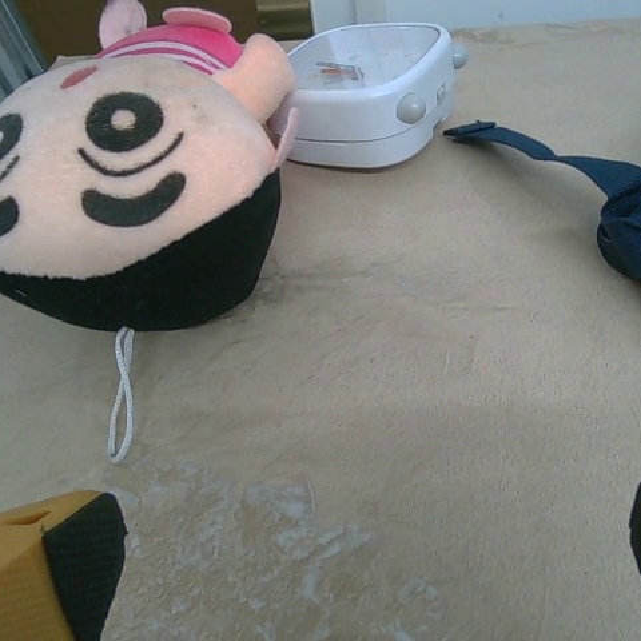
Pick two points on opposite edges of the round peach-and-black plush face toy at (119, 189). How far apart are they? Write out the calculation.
Real span ≈ 9.2 cm
Opposite edges: (119, 56), (119, 327)
Span in pixels = 327 - 56 = 271 px
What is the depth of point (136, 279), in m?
0.17
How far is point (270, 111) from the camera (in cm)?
23.7
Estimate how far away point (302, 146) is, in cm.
26.6
